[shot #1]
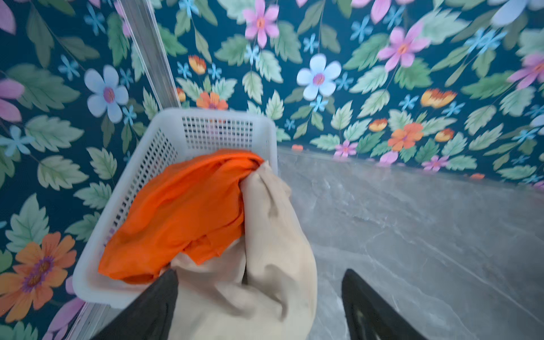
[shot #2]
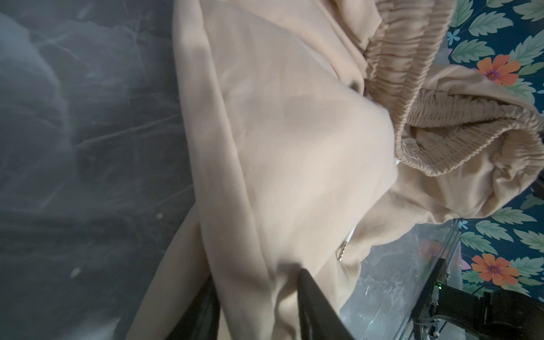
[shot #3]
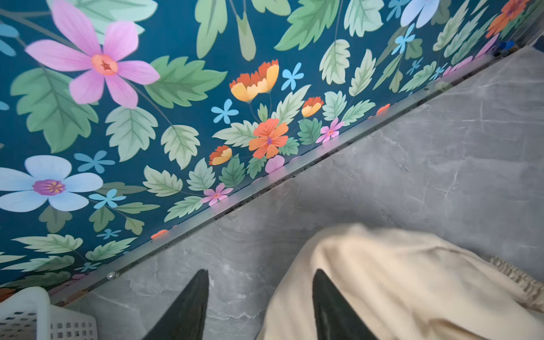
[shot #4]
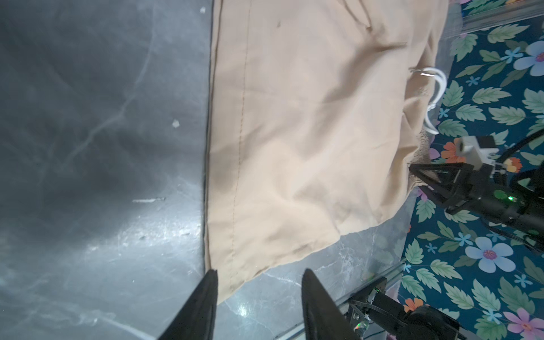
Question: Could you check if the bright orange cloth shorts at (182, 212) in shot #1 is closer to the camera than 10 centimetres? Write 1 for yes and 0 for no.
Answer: 0

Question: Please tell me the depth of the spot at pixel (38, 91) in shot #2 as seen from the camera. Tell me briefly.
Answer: 7.9 centimetres.

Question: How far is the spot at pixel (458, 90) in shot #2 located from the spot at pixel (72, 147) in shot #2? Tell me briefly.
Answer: 29.7 centimetres or so.

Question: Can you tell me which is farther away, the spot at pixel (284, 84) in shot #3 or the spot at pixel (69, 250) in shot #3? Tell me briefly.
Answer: the spot at pixel (69, 250) in shot #3

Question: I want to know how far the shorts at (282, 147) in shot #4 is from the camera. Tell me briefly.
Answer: Looks like 17.4 centimetres.

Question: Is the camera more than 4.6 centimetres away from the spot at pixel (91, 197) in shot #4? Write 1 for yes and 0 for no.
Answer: 1

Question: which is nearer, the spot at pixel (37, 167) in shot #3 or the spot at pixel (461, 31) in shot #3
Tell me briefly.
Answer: Looks like the spot at pixel (37, 167) in shot #3.

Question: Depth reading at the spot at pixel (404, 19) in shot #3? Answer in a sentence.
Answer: I'd estimate 25.1 centimetres.

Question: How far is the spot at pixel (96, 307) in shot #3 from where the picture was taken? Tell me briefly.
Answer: Depth: 31.3 centimetres.

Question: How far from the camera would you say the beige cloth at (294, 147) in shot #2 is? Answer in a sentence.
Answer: That's 8.0 centimetres.

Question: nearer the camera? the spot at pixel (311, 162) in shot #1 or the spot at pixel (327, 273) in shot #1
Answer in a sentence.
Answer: I'd say the spot at pixel (327, 273) in shot #1.

